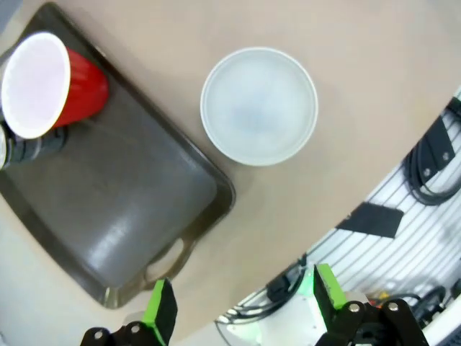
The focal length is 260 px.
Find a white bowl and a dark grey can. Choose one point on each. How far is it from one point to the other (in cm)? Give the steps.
White bowl: pixel (258, 106), depth ≈ 27.5 cm
Dark grey can: pixel (25, 148), depth ≈ 21.0 cm
Offset in the image plane ≈ 25.3 cm
Depth offset = 27.5 - 21.0 = 6.5 cm
Straight-line distance = √(offset in the image plane² + depth offset²) = √(25.3² + 6.5²) = 26.1 cm
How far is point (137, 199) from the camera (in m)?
0.311
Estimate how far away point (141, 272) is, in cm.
34.7
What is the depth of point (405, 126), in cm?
27.9
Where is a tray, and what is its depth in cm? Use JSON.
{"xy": [109, 217], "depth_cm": 32.0}
